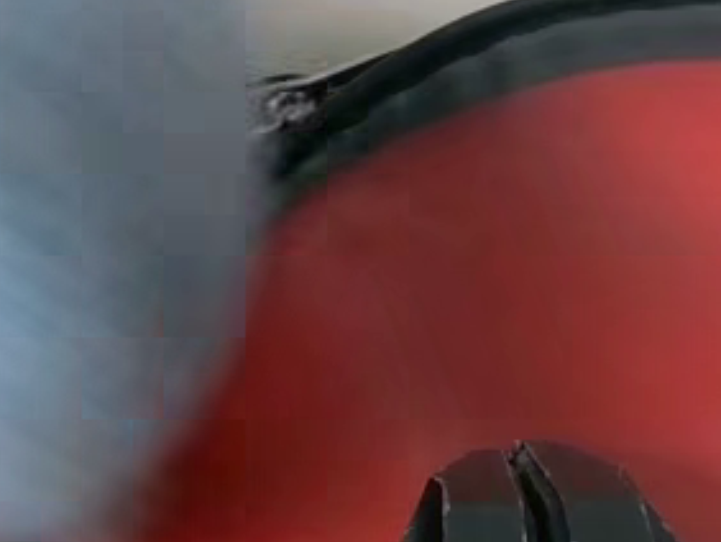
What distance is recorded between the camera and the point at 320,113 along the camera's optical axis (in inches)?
5.14

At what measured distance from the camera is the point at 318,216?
12.3 centimetres

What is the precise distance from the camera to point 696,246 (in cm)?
11.7

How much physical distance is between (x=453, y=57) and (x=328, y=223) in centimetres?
3.0

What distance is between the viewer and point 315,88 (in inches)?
5.27

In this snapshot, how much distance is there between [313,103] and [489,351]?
0.136ft

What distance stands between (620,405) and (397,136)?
45 mm

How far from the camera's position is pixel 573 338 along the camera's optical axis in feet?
0.367

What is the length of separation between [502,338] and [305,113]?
4.0 centimetres

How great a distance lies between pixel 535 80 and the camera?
133mm

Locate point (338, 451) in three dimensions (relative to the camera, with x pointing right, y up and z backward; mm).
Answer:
(-2, -19, -105)

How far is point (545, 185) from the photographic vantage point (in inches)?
4.88

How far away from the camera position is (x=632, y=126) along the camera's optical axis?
12.7 cm

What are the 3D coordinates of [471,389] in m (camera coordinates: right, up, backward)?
(0.012, -0.013, -0.109)

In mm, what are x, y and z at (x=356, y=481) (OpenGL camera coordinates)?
(0, -22, -102)

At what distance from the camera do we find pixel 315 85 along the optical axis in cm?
13.4
